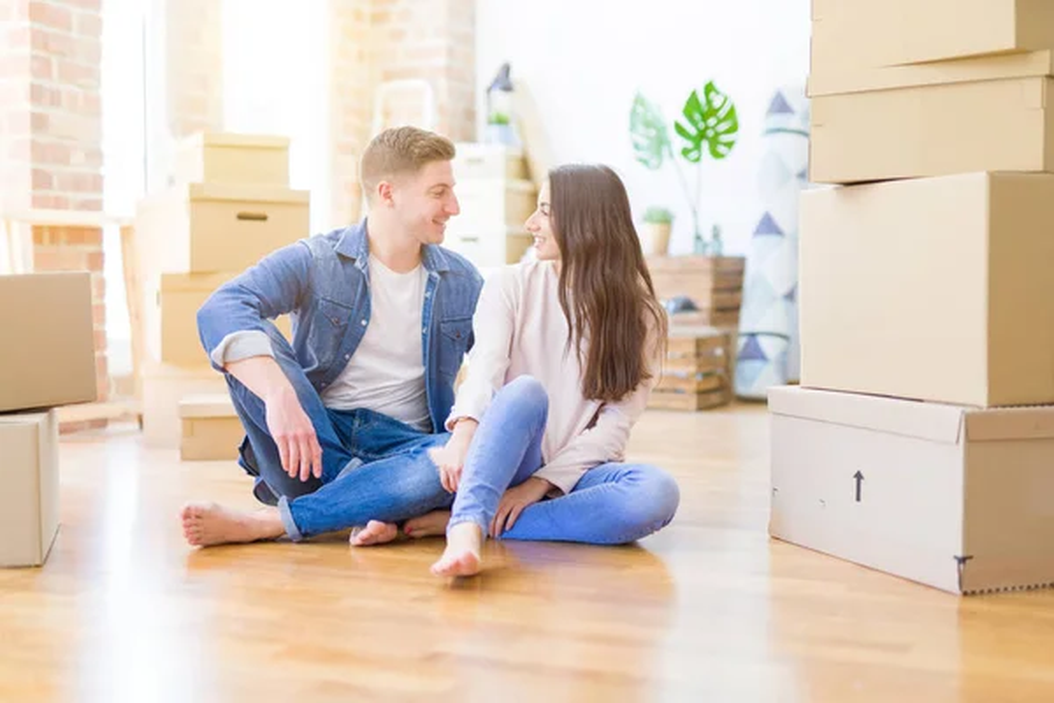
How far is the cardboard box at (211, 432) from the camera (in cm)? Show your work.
Opposite edges: (179, 432), (244, 432)
Actual size ≈ 16.9 cm
Size in the image = 244 - 179 = 65 px
Focal length ≈ 1330 px
Depth = focal length × actual size / size in the image = 1330 × 16.9 / 65 = 345.8 cm
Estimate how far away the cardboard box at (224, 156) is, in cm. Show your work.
Opposite edges: (175, 156), (289, 161)
Actual size ≈ 33.5 cm
Size in the image = √((289 - 175)² + (161 - 156)²) = 114 px
Depth = focal length × actual size / size in the image = 1330 × 33.5 / 114 = 390.8 cm
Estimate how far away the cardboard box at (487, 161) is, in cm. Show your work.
Opposite edges: (454, 160), (526, 162)
Actual size ≈ 29.6 cm
Size in the image = √((526 - 454)² + (162 - 160)²) = 72 px
Depth = focal length × actual size / size in the image = 1330 × 29.6 / 72 = 546.8 cm
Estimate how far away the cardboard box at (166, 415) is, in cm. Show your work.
Opposite edges: (140, 396), (226, 396)
Actual size ≈ 24.4 cm
Size in the image = 226 - 140 = 86 px
Depth = focal length × actual size / size in the image = 1330 × 24.4 / 86 = 377.3 cm
